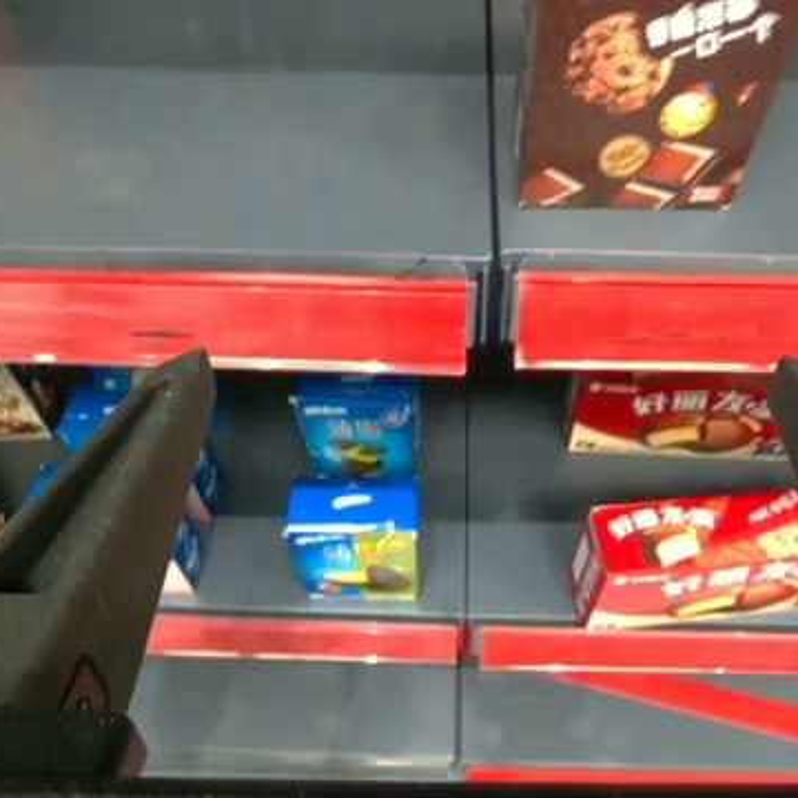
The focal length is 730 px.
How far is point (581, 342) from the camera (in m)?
0.297
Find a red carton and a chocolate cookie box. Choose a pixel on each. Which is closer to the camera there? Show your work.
Red carton: pixel (681, 561), depth ≈ 52.5 cm
Chocolate cookie box: pixel (652, 74), depth ≈ 26.1 cm
Compare the depths: 26.1 < 52.5
Closer: chocolate cookie box
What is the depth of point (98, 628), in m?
0.081
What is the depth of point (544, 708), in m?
0.844
